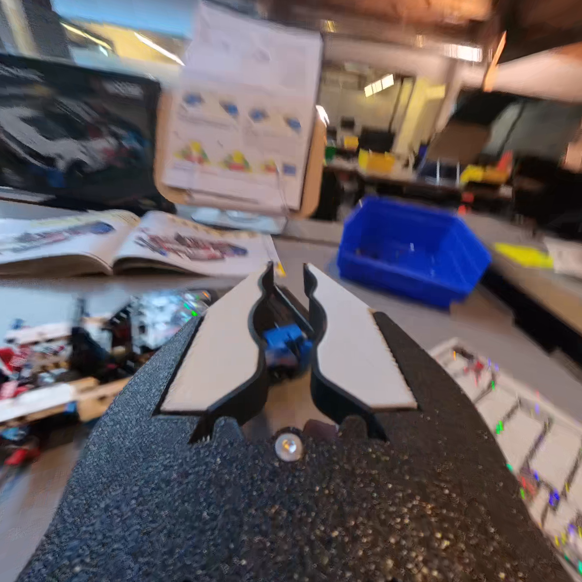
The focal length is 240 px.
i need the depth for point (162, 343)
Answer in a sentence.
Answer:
It's about 18.1 centimeters away.
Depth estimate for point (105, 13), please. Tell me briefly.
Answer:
Around 496.6 centimeters.
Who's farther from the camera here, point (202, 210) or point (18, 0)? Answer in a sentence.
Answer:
Point (18, 0) sits farther back.
